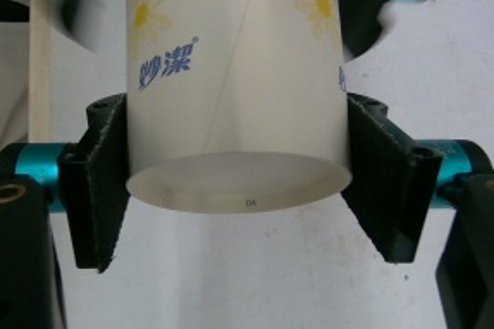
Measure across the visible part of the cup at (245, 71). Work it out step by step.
Physical span: about 4.5 cm
Edges: (128, 75), (340, 69)
Span in pixels = sqrt((340 - 128)^2 + (75 - 69)^2) = 212 px
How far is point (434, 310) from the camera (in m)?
0.21
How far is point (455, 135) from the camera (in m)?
0.23
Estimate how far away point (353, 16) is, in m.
0.13
